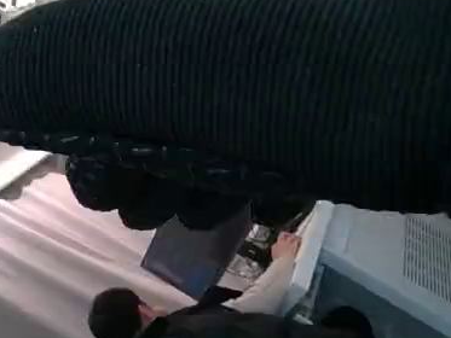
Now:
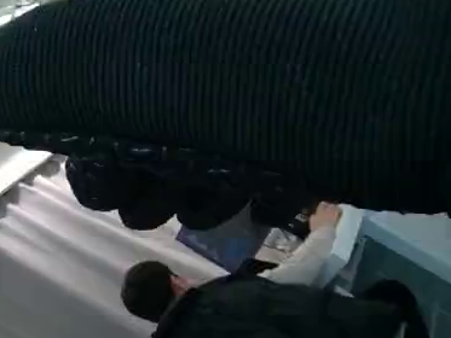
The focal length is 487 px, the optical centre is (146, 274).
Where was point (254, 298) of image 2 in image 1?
[219, 327]
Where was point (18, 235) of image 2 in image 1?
out of view
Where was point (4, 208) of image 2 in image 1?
out of view
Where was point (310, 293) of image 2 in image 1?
[272, 322]
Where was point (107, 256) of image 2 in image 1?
[73, 282]
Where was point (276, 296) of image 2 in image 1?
[240, 324]
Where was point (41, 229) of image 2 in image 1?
[4, 254]
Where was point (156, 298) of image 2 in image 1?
[124, 326]
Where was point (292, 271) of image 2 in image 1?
[254, 300]
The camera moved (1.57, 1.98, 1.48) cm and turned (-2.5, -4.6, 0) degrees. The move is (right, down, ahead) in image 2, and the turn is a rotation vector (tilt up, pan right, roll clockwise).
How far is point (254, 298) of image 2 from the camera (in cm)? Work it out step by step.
Same point in image 1: (219, 327)
Lens distortion: small
Corrected for the turn = (219, 327) rotated by (2.5, 4.6, 0) degrees = (259, 306)
Shift in y = 306 - 298 = 8 px, too small to triangulate
Estimated depth ~ 120.5 cm
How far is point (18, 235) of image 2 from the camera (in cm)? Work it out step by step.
Same point in image 1: out of view, so can't triangulate
Estimated depth ~ 301.3 cm
